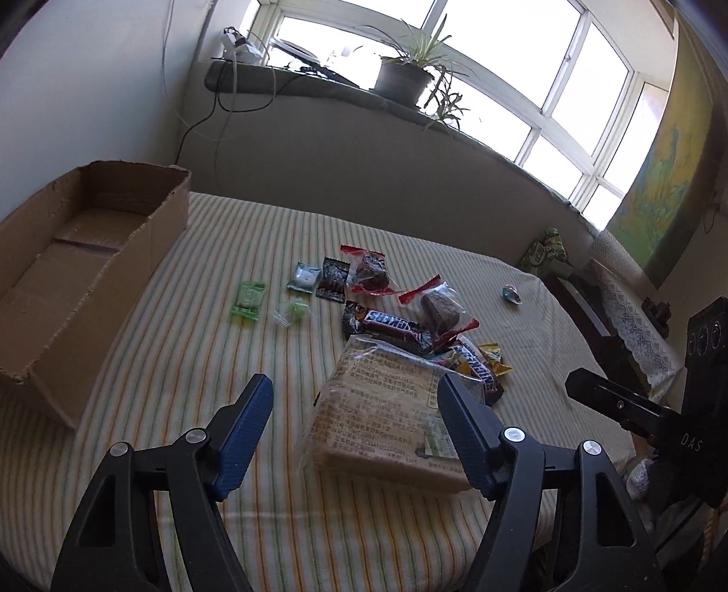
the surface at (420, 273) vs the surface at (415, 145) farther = The surface at (415, 145)
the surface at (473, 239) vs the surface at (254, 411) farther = The surface at (473, 239)
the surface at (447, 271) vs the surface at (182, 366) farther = The surface at (447, 271)
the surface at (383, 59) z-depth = 21.7 inches
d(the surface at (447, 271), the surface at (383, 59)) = 23.3 inches
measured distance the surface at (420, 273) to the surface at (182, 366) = 11.7 inches
